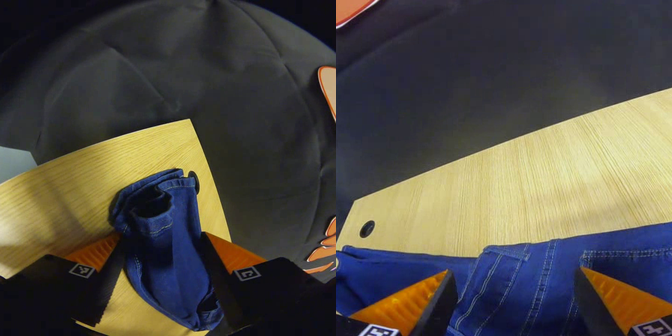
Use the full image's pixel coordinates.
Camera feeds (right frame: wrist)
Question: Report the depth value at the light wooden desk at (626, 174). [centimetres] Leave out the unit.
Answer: 30.8

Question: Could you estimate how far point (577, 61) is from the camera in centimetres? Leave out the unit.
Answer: 35.6

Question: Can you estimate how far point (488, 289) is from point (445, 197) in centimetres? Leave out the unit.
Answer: 24.8

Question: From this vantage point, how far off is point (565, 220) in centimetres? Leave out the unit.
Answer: 30.3

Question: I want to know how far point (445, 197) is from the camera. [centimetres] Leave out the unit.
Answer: 44.7

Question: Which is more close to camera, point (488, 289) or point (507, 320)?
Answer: point (507, 320)

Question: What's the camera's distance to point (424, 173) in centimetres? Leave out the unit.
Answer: 54.4

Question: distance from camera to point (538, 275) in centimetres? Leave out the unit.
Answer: 22.7

